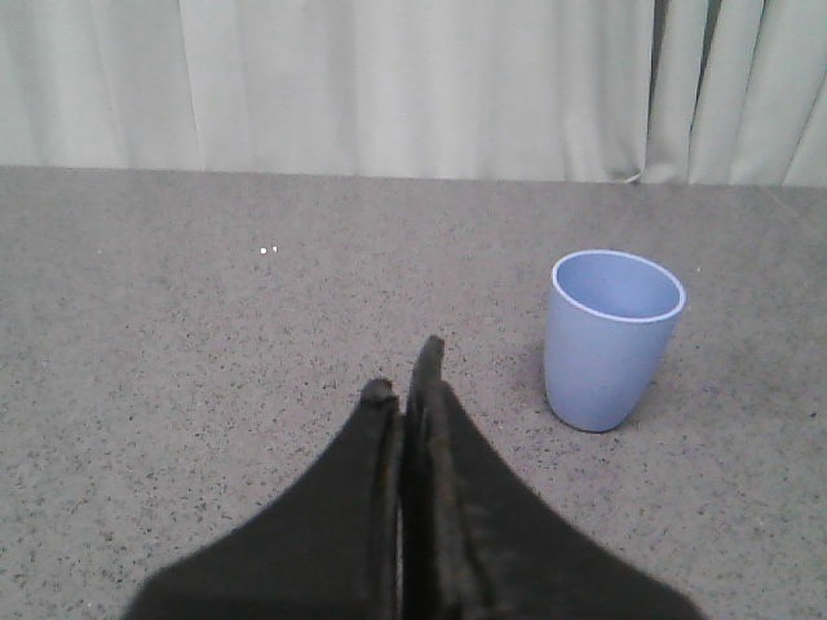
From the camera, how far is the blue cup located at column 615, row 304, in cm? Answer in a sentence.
Looking through the camera, the blue cup located at column 615, row 304 is about 43.6 cm away.
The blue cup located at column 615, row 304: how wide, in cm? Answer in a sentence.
The estimated width of the blue cup located at column 615, row 304 is 7.1 cm.
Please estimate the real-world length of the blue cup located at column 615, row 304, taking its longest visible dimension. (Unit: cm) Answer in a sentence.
A ruler laid along the blue cup located at column 615, row 304 would read about 11.9 cm.
